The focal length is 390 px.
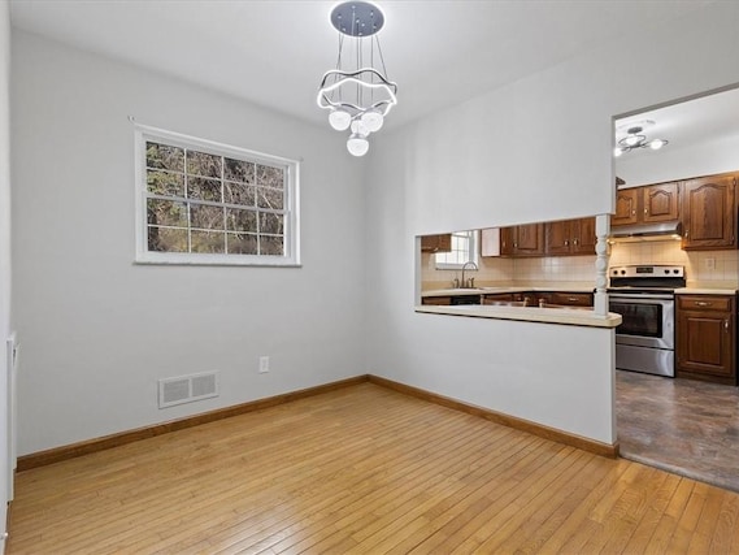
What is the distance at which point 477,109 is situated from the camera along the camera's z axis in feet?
11.0

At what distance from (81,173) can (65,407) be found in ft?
5.18

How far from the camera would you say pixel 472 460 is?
2.53 meters

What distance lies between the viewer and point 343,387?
420 cm

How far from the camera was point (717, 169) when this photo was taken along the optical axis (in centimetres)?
435

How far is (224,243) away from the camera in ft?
11.4

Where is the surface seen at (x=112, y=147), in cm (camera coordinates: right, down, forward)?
(-183, -93, 288)

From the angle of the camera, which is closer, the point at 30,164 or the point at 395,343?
the point at 30,164

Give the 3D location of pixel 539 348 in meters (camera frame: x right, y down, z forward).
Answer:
(1.30, 0.54, 2.92)

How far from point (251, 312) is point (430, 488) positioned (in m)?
2.14

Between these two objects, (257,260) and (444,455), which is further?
(257,260)

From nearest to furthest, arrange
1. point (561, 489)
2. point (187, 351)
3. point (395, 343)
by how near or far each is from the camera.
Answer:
point (561, 489), point (187, 351), point (395, 343)

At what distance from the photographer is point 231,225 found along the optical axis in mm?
3539

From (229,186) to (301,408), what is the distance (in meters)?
2.10

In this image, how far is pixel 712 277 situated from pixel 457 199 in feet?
11.9

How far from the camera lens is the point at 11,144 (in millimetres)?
2435

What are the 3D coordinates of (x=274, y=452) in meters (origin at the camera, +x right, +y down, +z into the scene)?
(-0.65, 1.20, 2.71)

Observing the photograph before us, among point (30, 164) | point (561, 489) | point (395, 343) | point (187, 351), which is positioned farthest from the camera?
point (395, 343)

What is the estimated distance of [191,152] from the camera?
3.32m

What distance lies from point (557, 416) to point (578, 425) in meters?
0.15

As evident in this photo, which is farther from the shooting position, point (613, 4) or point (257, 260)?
point (257, 260)

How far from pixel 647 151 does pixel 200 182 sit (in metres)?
5.20

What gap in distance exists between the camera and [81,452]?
272 centimetres
